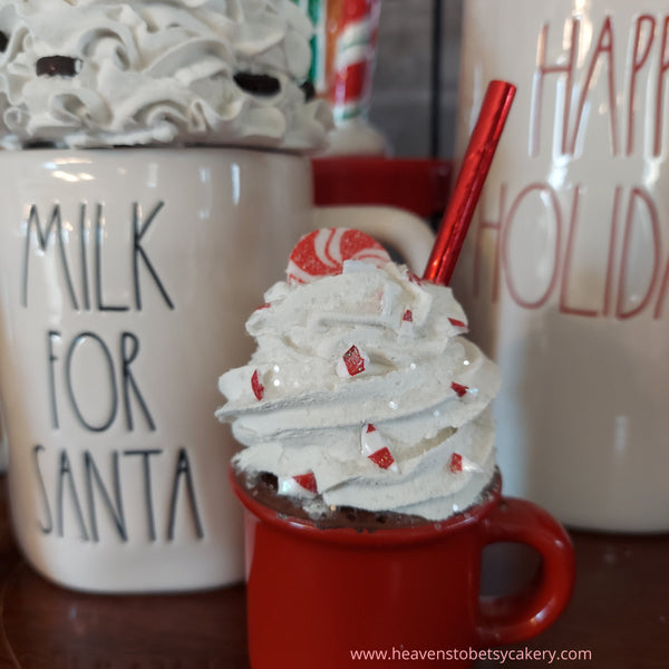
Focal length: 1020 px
I need the width of the white whipped cream swirl at (385, 395). Give it in centimetres. Return JSON.
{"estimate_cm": 5.9}
open gripper how much for the red mug handle at (545, 582), in centimetres? Return JSON.
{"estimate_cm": 2.2}
How long is the red mug handle at (545, 582) physically, in centimetres? Return JSON.
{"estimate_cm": 3.1}
